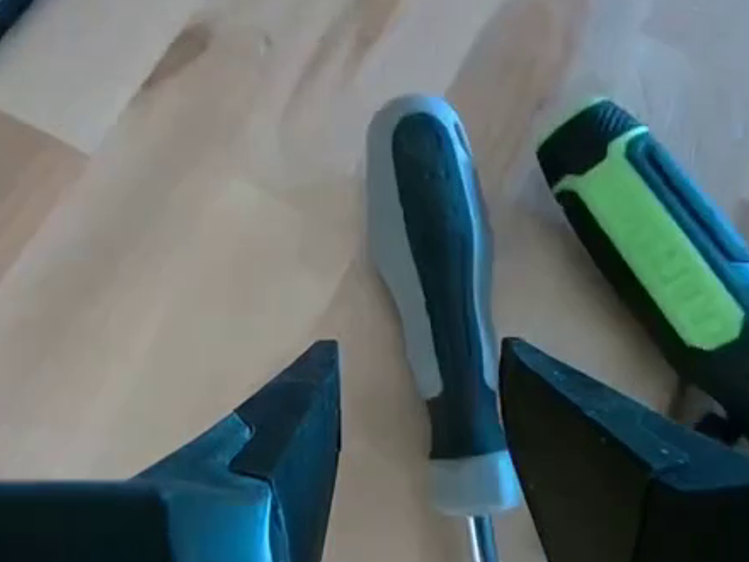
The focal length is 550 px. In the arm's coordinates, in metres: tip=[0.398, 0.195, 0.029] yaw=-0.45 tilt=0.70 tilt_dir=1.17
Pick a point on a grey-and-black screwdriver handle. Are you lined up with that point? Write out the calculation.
Grey-and-black screwdriver handle: at (434, 283)
Spot straight below the gripper: (422, 376)
Gap right in the picture ≈ 0.003 m
Gap up in the picture ≈ 0.020 m
Picture right, in the arm's axes = (cos(yaw), sin(yaw)) = (cos(-0.45), sin(-0.45)) = (0.900, -0.435)
Picture up, in the arm's axes = (-sin(yaw), cos(yaw)) = (0.435, 0.900)
Move = gap right * picture right + gap up * picture up = 0.003 * (0.900, -0.435) + 0.020 * (0.435, 0.900) = (0.011, 0.017) m
New position = tip + move = (0.398, 0.195) + (0.011, 0.017) = (0.409, 0.212) m
Distance to move = sqrt(0.011^2 + 0.017^2) = 0.02025 m
Lined up (within 0.02 m)? 0.02025 >= 0.02, so no
